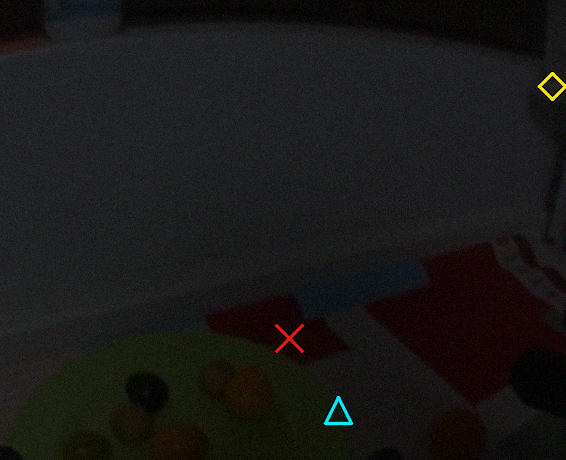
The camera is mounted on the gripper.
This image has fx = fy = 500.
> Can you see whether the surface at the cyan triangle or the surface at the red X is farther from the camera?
surface at the red X
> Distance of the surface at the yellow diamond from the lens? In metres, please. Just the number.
0.518
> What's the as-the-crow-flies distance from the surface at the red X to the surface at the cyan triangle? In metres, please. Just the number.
0.106
